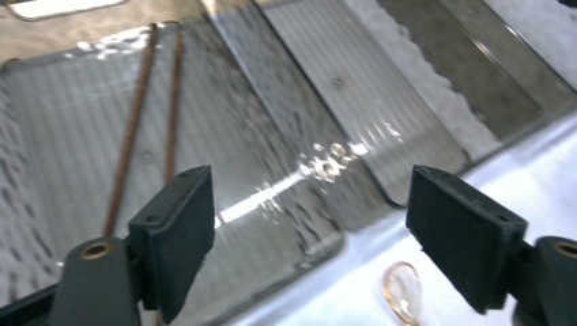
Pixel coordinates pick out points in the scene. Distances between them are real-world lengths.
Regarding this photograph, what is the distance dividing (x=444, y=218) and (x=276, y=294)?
0.151m

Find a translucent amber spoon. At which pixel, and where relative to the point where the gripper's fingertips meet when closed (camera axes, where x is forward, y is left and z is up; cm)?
[402, 296], offset (10.4, -7.4, -9.1)

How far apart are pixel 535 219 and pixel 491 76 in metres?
0.138

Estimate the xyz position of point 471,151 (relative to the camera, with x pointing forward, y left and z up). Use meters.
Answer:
(0.281, -0.175, 0.011)

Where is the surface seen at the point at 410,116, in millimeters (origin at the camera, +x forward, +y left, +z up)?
(287, -119, 46)

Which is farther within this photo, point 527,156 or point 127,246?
point 527,156

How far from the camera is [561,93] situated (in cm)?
23.4

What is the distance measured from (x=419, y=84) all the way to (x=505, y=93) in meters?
0.082

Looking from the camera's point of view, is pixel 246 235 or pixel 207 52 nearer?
pixel 246 235

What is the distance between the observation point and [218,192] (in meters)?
0.225

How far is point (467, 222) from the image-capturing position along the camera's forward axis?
0.244 feet

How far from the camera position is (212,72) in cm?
24.9

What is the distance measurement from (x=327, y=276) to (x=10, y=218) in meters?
0.197

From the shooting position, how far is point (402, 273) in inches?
8.82

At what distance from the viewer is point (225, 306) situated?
0.638 feet

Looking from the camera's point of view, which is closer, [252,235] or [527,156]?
[252,235]

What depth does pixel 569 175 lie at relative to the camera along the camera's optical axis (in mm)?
292

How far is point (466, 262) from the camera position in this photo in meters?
0.076
